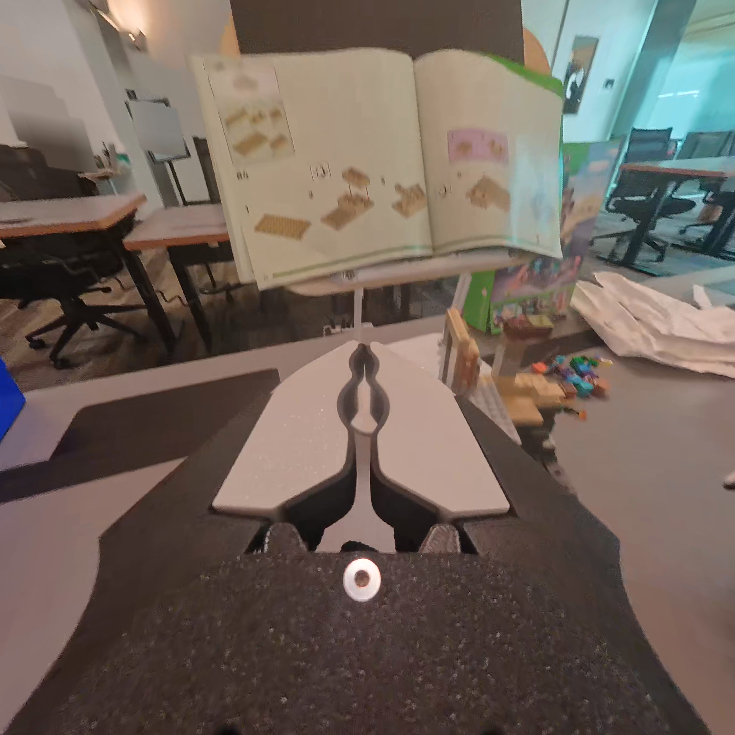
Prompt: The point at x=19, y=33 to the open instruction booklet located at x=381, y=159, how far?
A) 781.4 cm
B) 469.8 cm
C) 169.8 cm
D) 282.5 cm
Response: B)

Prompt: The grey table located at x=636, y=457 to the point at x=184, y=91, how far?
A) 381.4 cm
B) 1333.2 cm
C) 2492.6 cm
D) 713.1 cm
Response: D)

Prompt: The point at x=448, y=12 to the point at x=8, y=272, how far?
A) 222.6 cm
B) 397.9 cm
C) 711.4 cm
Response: A)

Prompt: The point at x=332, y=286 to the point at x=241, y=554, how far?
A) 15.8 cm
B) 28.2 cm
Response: B)

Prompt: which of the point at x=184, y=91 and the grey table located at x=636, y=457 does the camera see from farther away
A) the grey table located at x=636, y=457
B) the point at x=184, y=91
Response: B)

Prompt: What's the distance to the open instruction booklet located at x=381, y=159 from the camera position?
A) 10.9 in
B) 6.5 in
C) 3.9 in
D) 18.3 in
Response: A)

